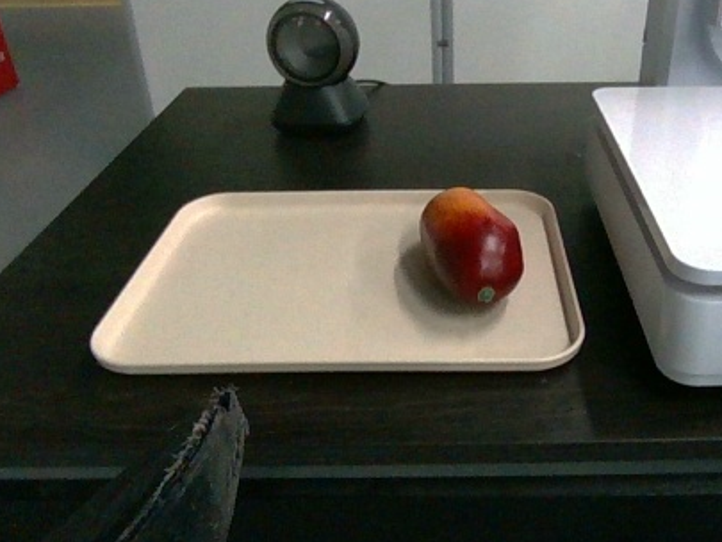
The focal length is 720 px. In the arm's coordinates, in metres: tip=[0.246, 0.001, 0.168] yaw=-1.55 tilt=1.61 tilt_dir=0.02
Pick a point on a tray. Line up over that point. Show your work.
Tray: at (312, 280)
Spot straight below the gripper: below the picture
Gap right in the picture ≈ -0.115 m
Gap up in the picture ≈ 0.359 m
Picture right, in the arm's axes = (cos(yaw), sin(yaw)) = (cos(-1.55), sin(-1.55)) = (0.021, -1.000)
Picture up, in the arm's axes = (-sin(yaw), cos(yaw)) = (1.000, 0.021)
Move = gap right × picture right + gap up × picture up = -0.115 × (0.021, -1.000) + 0.359 × (1.000, 0.021) = (0.357, 0.123) m
Target = tip + move = (0.246, 0.001) + (0.357, 0.123) = (0.603, 0.124) m
Length of the move = √(0.357² + 0.123²) = 0.378 m
Already lined up (within 0.02 m)? 0.378 ≥ 0.02, so no
